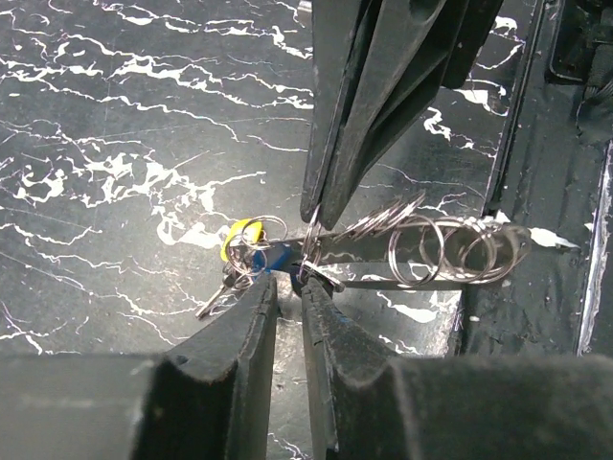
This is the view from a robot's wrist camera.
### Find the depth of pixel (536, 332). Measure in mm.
258

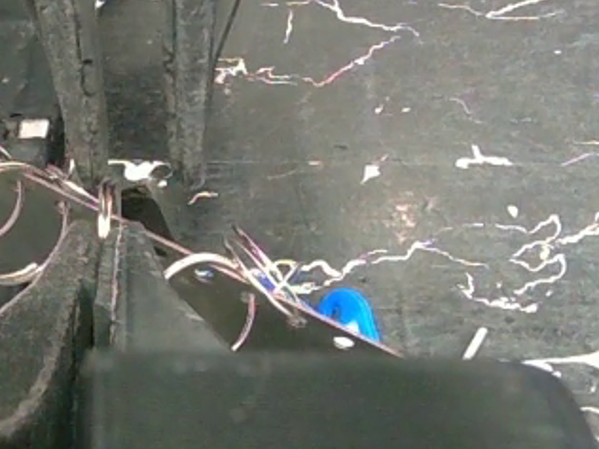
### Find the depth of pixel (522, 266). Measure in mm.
253

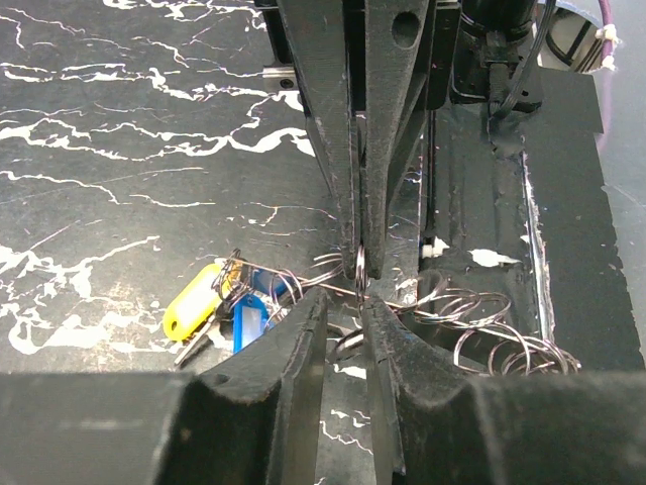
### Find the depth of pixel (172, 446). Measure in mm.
36

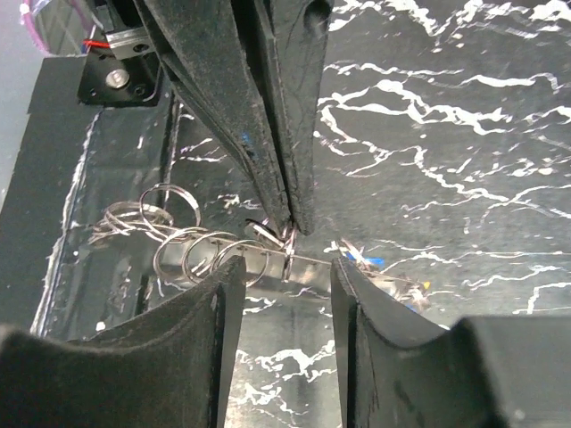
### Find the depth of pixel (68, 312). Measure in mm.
280

